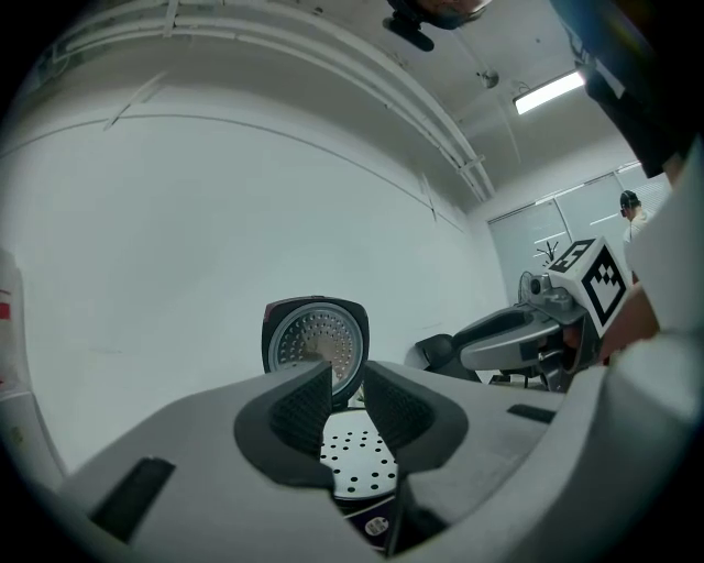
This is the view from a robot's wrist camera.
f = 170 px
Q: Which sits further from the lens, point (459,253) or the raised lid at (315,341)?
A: point (459,253)
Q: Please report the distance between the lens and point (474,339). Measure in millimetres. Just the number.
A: 182
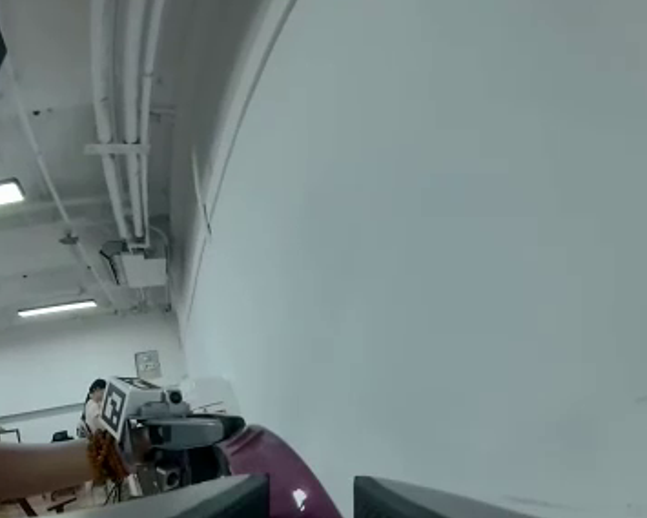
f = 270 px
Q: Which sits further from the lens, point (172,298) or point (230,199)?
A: point (172,298)
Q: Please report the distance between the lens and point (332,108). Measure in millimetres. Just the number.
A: 548
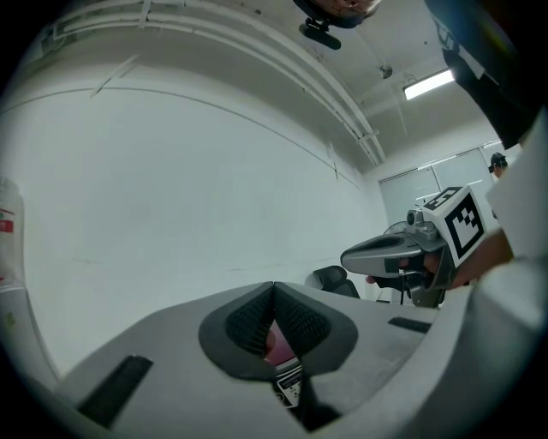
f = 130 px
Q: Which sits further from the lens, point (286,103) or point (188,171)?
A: point (286,103)
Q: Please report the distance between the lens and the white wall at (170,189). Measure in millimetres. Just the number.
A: 535
